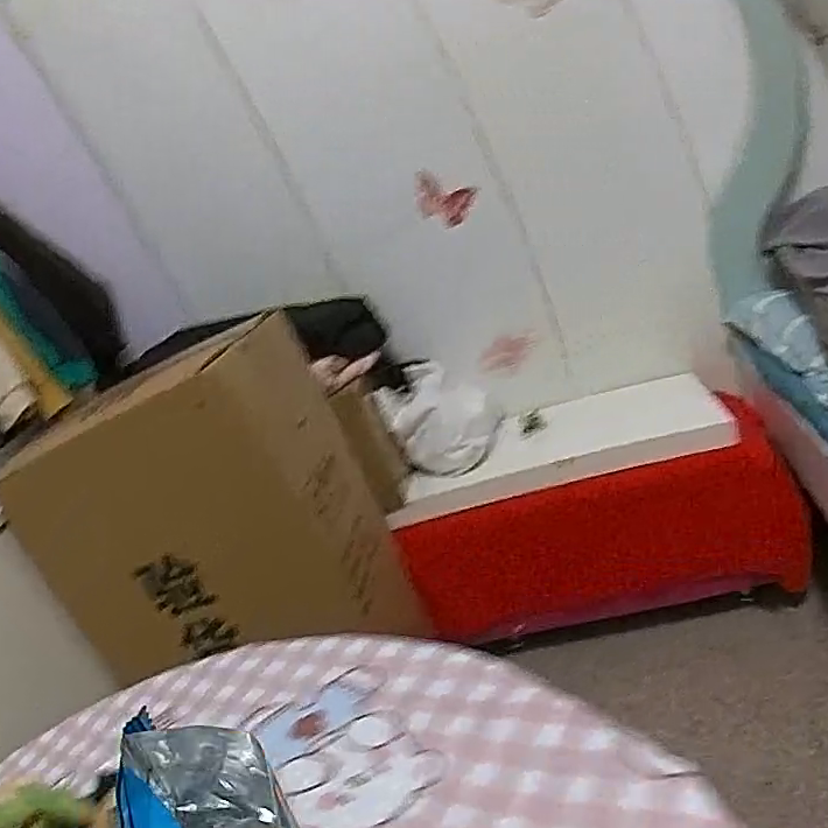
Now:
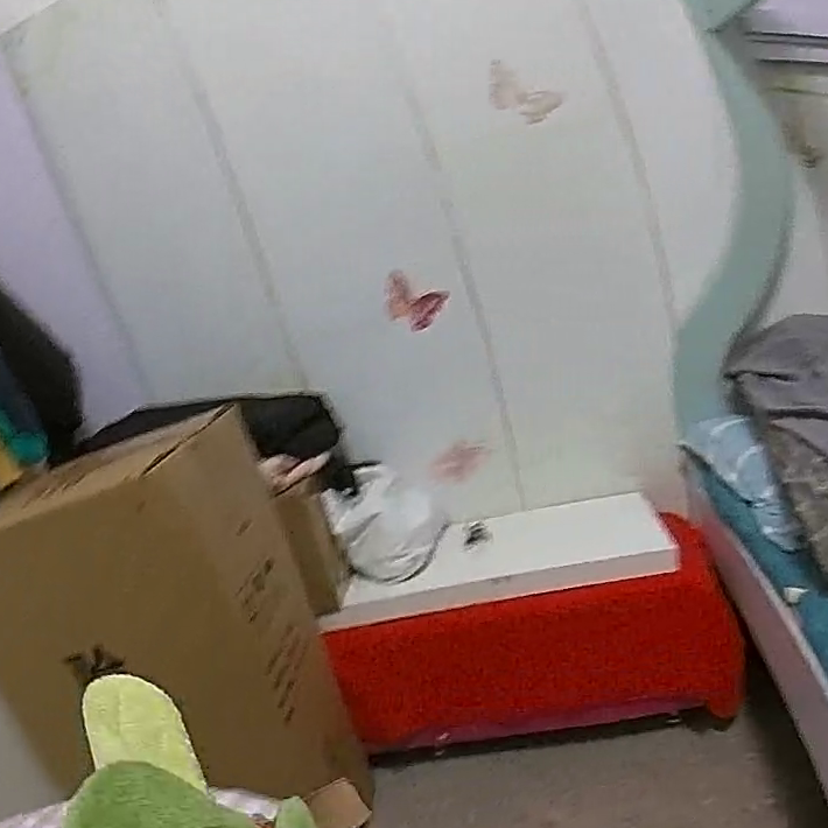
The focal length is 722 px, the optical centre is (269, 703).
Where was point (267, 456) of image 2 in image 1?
[317, 357]
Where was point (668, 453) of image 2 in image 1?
[714, 332]
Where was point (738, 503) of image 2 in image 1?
[790, 375]
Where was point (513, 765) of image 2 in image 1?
[591, 652]
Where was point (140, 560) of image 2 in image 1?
[203, 459]
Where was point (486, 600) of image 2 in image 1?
[550, 484]
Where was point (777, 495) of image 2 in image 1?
[827, 362]
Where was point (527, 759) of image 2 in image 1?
[605, 646]
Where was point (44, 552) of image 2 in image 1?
[104, 463]
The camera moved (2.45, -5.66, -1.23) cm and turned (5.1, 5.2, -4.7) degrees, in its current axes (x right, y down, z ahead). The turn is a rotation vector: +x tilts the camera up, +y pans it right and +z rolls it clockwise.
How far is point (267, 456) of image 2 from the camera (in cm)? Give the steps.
Match in image 1: (317, 357)
Lens distortion: too large to triangulate
Estimated depth ≈ 125.2 cm
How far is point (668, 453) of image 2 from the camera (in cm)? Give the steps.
Match in image 1: (714, 332)
Lens distortion: too large to triangulate
Estimated depth ≈ 127.1 cm
